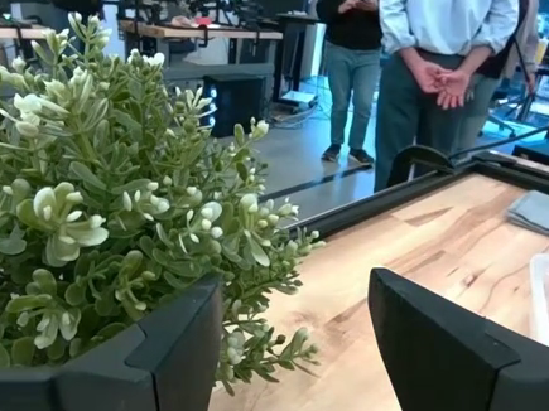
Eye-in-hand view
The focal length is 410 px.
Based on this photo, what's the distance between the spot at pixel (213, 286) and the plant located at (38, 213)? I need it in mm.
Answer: 41 millimetres
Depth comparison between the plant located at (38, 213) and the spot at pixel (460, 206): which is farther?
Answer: the spot at pixel (460, 206)
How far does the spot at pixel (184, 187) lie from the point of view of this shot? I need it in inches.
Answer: 5.3 inches
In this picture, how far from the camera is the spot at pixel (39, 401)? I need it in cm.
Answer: 3.4 centimetres
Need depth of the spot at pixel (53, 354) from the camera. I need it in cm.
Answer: 11.0 centimetres
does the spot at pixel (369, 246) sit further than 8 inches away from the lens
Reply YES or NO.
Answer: YES
